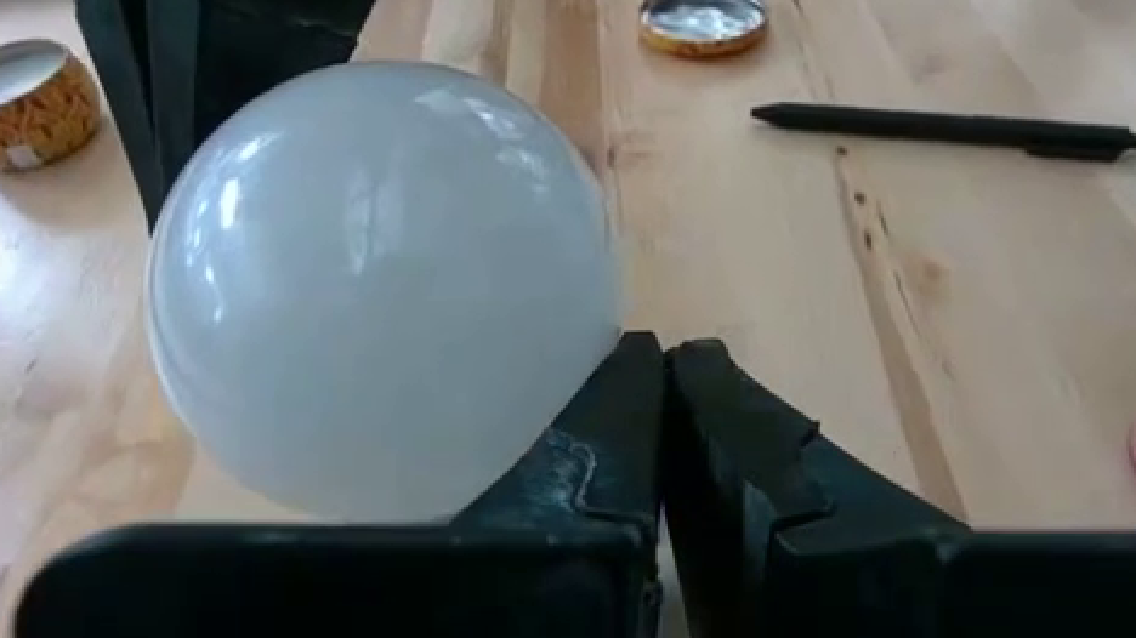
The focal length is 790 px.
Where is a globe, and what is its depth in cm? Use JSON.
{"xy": [382, 265], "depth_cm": 9.2}
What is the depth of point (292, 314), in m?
0.091
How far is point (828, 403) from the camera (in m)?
0.229
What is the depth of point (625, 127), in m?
0.328
